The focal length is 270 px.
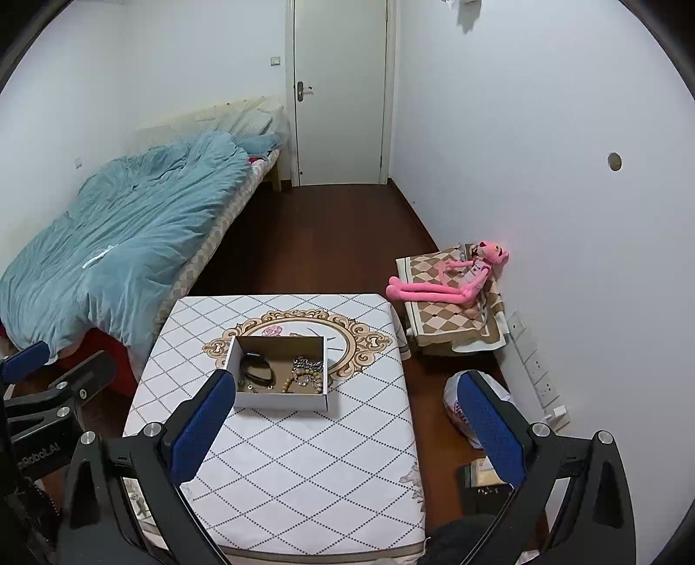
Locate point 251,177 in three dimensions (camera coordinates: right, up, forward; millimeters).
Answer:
(-549, 690, 1390)

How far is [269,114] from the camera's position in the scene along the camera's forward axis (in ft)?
5.871

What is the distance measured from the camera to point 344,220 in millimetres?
1913

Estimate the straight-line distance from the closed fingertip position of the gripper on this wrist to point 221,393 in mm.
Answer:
62

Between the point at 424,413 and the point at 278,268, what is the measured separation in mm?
1072

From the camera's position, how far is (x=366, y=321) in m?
0.601

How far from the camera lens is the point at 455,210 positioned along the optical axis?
1224mm

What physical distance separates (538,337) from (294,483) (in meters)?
0.783

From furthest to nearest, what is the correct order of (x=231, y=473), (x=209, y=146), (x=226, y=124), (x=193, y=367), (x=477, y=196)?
1. (x=226, y=124)
2. (x=209, y=146)
3. (x=477, y=196)
4. (x=193, y=367)
5. (x=231, y=473)

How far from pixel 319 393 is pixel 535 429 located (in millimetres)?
436

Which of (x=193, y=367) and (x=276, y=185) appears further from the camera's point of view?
(x=276, y=185)

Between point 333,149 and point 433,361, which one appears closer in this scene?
point 433,361

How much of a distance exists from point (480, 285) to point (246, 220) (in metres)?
1.721

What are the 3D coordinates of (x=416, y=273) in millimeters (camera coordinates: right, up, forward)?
(295, 92, 1084)

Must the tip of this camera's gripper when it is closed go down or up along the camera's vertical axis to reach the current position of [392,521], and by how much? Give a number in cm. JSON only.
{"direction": "down", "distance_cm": 30.8}

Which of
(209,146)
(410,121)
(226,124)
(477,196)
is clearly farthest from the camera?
(226,124)

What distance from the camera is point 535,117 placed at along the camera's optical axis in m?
0.534

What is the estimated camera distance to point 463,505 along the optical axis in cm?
59.7

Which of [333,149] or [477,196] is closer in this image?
[477,196]

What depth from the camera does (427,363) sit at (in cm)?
102.4

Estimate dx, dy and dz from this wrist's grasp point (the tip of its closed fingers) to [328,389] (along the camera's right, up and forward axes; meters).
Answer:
(-0.033, -0.138, 0.347)

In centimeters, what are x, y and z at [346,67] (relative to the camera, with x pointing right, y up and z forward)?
(1.0, 193.3, 166.4)

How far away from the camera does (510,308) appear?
840 millimetres

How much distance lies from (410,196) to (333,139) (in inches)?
35.84

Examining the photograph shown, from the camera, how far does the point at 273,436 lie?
402 mm

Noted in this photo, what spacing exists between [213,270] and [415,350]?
121.1 cm

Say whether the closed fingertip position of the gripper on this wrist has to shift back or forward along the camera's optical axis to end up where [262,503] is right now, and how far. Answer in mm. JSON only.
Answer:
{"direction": "forward", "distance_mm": 182}
